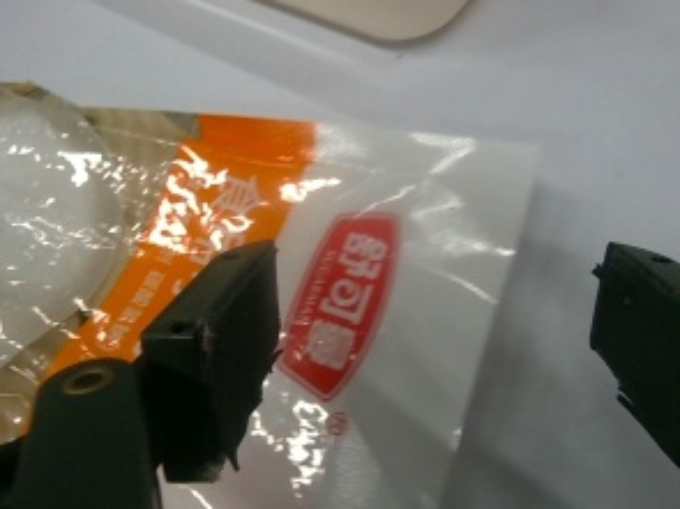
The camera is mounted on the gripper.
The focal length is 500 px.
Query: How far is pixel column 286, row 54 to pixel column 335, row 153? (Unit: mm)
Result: ~76 millimetres
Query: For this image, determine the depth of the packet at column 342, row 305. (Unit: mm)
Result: ~121 millimetres
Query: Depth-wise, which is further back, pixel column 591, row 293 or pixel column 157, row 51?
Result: pixel column 157, row 51
